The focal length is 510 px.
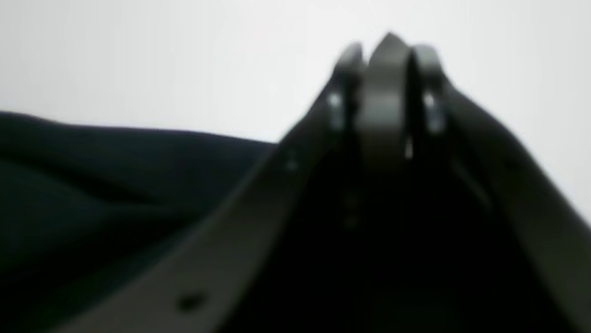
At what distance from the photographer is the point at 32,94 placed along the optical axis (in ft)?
0.547

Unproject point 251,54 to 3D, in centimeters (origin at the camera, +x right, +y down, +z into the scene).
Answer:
(-1.2, -3.3, 15.3)

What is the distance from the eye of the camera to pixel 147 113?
0.159 m

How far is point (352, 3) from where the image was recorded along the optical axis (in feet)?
0.483

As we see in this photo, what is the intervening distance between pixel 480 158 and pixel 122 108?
4.53 inches

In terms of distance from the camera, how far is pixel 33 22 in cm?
17.0

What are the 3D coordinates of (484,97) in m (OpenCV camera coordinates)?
(0.054, -0.020, 0.137)

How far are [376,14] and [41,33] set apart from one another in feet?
0.334

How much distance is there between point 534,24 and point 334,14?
0.194 feet

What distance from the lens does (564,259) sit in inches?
2.32

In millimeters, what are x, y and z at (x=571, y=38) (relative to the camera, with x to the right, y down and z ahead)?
(79, -37, 132)

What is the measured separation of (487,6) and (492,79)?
22mm

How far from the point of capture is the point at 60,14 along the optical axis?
168mm

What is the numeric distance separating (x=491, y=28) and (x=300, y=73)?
0.187 ft

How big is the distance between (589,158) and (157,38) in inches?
5.13

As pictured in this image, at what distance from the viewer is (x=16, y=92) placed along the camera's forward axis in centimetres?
16.8

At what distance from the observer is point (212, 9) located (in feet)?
0.515

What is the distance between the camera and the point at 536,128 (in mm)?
133
